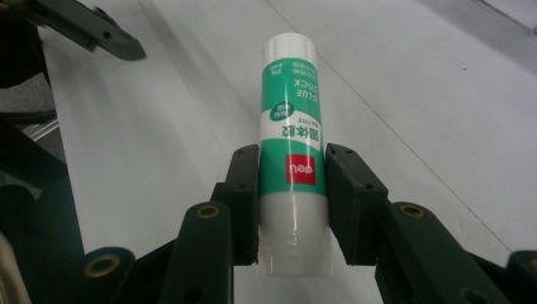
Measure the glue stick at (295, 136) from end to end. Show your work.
Physical size: about 8.1 cm
Opposite edges: (295, 33), (295, 275)
Apparent size = 275 - 33 = 242 px
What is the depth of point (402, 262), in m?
0.057
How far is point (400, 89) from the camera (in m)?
0.169
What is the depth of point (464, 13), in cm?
18.0
